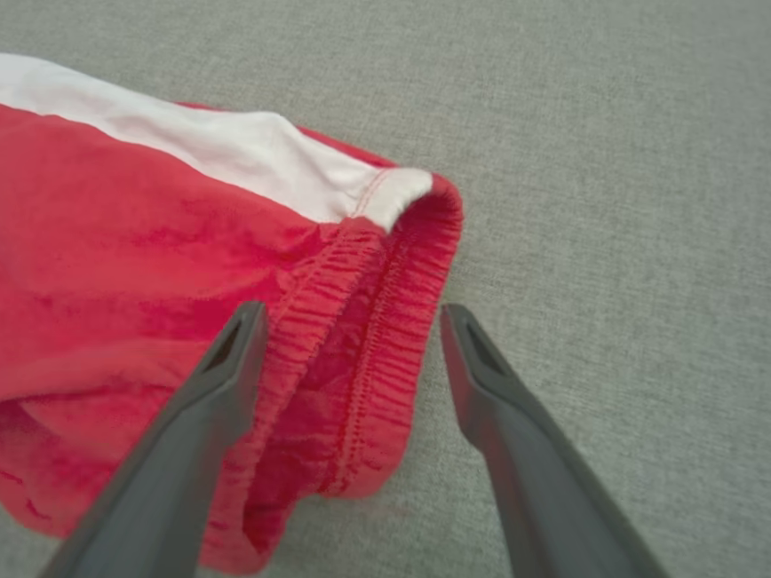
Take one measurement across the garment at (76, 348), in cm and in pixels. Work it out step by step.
Real size ~ 15.3 cm
Edges: (35, 528), (136, 93)
Apparent size = sqrt((136 - 35)**2 + (528 - 93)**2) = 447 px
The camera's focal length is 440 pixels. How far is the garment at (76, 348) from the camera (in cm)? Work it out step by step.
Distance = focal length * real size / apparent size = 440 * 15.3 / 447 = 15.1 cm
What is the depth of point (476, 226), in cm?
15.9
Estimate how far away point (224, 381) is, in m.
0.081
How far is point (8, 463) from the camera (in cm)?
13.5
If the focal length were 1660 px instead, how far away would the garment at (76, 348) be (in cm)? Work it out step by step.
Distance = focal length * real size / apparent size = 1660 * 15.3 / 447 = 56.8 cm
